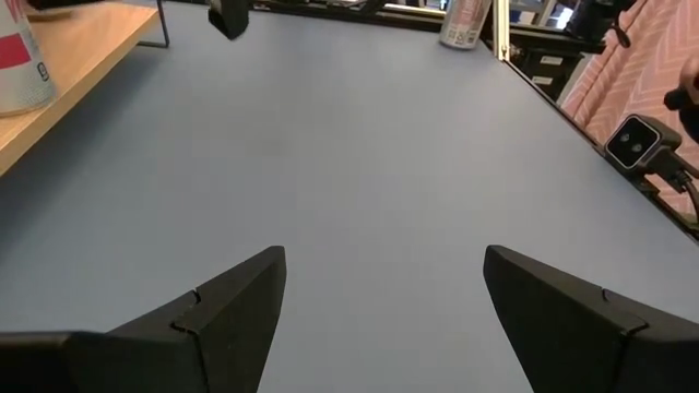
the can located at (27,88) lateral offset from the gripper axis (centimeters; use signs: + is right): -22.2
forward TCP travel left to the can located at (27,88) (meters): 0.141
